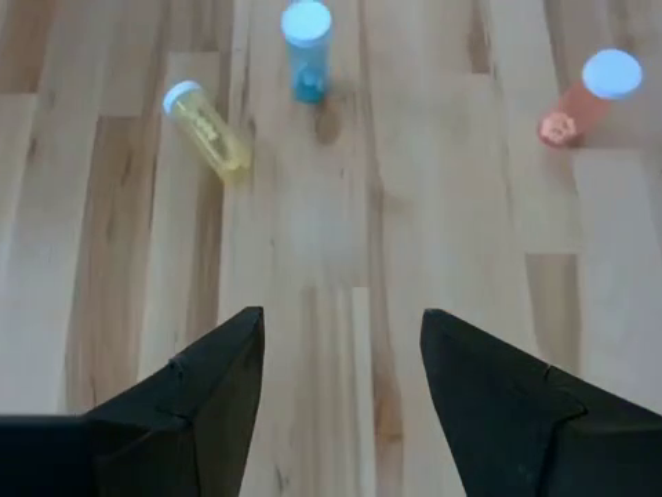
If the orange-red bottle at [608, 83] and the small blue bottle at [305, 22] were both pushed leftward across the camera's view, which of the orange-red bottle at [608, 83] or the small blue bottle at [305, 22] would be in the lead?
the small blue bottle
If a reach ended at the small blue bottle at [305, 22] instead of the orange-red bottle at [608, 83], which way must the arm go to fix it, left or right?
right
